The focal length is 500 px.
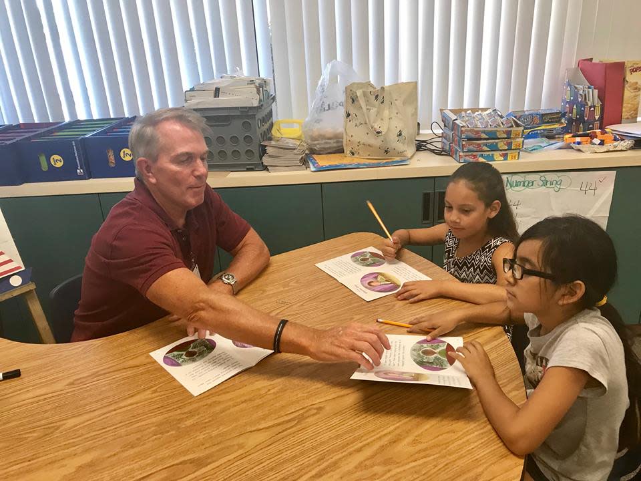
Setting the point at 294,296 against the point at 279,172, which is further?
the point at 279,172

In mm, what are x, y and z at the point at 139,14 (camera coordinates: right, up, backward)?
(-929, 1158, -2557)

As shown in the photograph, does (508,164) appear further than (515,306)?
Yes

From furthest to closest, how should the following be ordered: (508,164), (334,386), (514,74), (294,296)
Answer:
(514,74), (508,164), (294,296), (334,386)

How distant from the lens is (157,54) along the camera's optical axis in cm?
261

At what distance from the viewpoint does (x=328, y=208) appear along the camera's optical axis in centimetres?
231

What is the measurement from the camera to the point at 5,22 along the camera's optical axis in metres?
2.55

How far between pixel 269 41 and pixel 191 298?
183 centimetres

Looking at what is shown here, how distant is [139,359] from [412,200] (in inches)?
58.5

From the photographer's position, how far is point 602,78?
2389 mm

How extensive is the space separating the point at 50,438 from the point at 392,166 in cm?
170

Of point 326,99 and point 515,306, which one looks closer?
point 515,306

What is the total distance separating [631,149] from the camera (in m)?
2.28

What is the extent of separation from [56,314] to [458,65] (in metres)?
2.20

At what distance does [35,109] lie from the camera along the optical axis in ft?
8.90

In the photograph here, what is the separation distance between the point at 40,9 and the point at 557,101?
2.74 meters

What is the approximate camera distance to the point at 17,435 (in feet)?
3.15

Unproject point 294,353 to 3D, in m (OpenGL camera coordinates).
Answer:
(-0.06, -0.26, -1.14)

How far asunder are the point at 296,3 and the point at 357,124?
0.77 metres

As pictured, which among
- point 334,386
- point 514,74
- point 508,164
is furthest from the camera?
point 514,74

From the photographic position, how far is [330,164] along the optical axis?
7.36ft

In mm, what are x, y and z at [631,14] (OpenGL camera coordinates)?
(1577, 1147, -2531)

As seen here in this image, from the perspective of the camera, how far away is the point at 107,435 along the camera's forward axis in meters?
0.94
